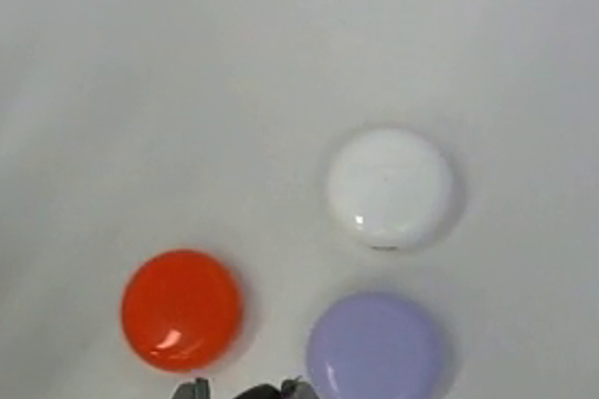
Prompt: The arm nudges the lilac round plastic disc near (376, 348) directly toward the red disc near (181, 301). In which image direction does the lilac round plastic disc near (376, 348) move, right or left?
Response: Left

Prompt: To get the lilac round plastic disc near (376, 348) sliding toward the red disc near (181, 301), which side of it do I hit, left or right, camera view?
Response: Right

